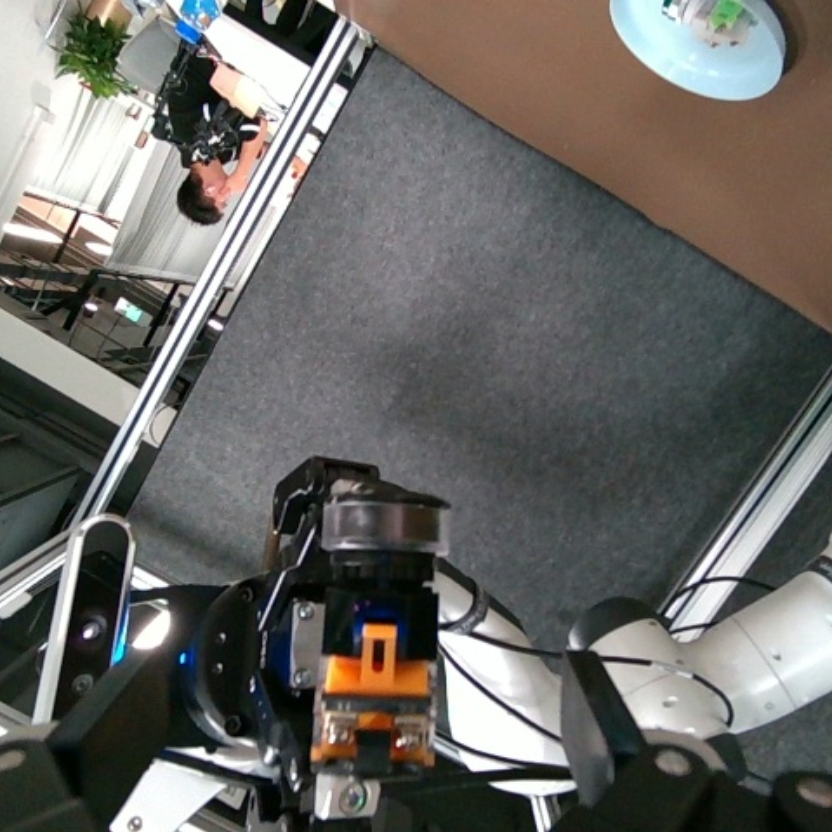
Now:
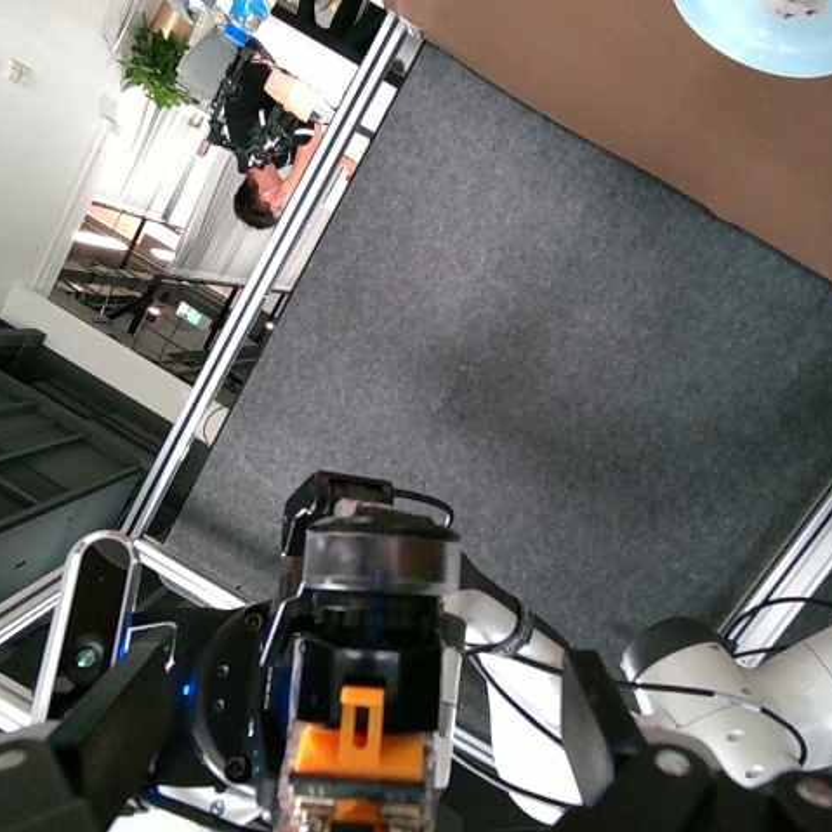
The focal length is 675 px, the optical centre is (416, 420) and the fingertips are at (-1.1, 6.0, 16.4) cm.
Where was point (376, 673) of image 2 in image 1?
[388, 614]
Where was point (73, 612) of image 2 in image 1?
[78, 590]
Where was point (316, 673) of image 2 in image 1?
[338, 615]
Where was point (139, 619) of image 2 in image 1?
[136, 596]
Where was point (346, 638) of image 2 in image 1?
[361, 587]
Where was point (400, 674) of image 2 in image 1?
[409, 614]
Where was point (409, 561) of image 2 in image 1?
[411, 525]
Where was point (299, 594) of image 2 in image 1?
[299, 564]
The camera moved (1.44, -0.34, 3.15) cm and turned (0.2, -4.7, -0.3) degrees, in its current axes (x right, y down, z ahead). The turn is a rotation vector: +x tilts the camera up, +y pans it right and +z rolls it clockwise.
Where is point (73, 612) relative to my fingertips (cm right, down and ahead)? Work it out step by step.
Match in image 1: (78, 590)
Lens distortion: small
Corrected for the turn = (78, 590) rotated by (-0.2, 4.7, 0.3) degrees = (144, 585)
Parallax in x = 144 − 73 = 71 px
Pixels from centre = 144 − 416 = -272 px
Depth = (focal length × move right − pixels from centre × move ahead) ÷ parallax = (675 × 1.44 − (-272) × 3.15) ÷ 71 = (972 − (-856.8)) ÷ 71 = 1828.8 ÷ 71 = 25.8 cm
Right of the camera = (x − centre x) × depth ÷ focal length = (73 − 416) × 25.8 ÷ 675 = -13.1 cm
Down from the camera = (y − centre y) × depth ÷ focal length = (612 − 420) × 25.8 ÷ 675 = 7.3 cm
From the fingertips = (right, down, depth) − fingertips = (-13.1, 7.3, 25.8) − (-1.1, 6.0, 16.4) = (-12.0, 1.3, 9.4) cm
Would closing now pinch that exact spot? no
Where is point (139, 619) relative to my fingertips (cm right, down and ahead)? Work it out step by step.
Match in image 1: (136, 596)
Lens distortion: small
Corrected for the turn = (136, 596) rotated by (-0.2, 4.7, 0.3) degrees = (198, 592)
Parallax in x = 198 − 139 = 59 px
Pixels from centre = 198 − 416 = -218 px
Depth = (focal length × move right − pixels from centre × move ahead) ÷ parallax = (675 × 1.44 − (-218) × 3.15) ÷ 59 = (972 − (-686.7)) ÷ 59 = 1658.7 ÷ 59 = 28.1 cm
Right of the camera = (x − centre x) × depth ÷ focal length = (139 − 416) × 28.1 ÷ 675 = -11.5 cm
Down from the camera = (y − centre y) × depth ÷ focal length = (619 − 420) × 28.1 ÷ 675 = 8.3 cm
From the fingertips = (right, down, depth) − fingertips = (-11.5, 8.3, 28.1) − (-1.1, 6.0, 16.4) = (-10.4, 2.3, 11.7) cm
Would closing now pinch that exact spot? no
